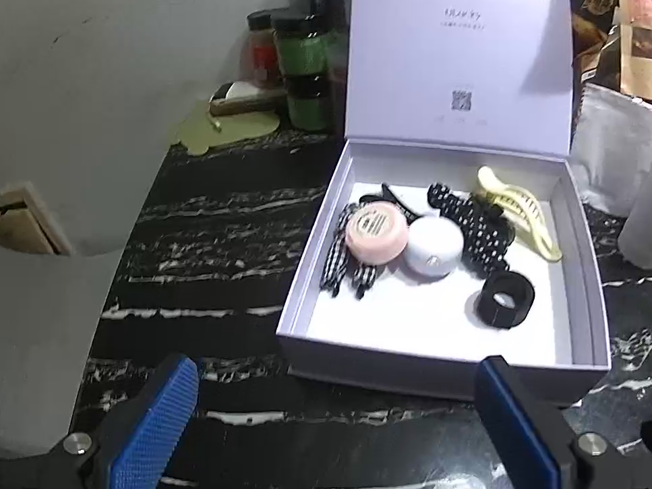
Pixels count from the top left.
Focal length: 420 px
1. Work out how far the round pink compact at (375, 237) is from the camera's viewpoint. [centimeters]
32
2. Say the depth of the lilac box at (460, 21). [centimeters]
35
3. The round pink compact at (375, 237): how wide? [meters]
0.05
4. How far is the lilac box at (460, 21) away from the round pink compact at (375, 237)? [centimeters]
23
